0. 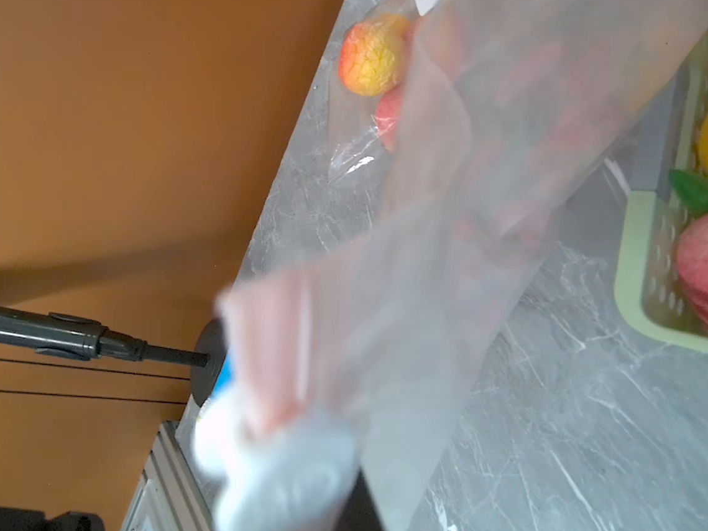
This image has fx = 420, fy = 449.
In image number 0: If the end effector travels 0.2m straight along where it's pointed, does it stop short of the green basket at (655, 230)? nope
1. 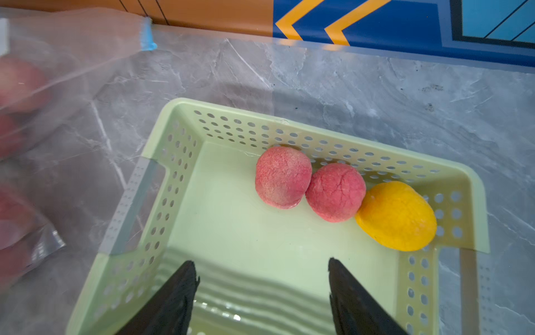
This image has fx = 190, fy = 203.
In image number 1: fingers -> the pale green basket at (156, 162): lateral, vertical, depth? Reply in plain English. Relative to the gripper's fingertips, the pale green basket at (156, 162) is positioned 0.10m to the left, 0.01m up and 0.10m forward.
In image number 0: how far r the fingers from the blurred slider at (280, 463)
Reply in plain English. The straight-line distance between the gripper tips and the blurred slider at (280, 463) is 0.02m.
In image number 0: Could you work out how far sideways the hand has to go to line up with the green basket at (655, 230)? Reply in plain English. For the fingers to line up with the green basket at (655, 230), the hand should shift 0.17m to the right.
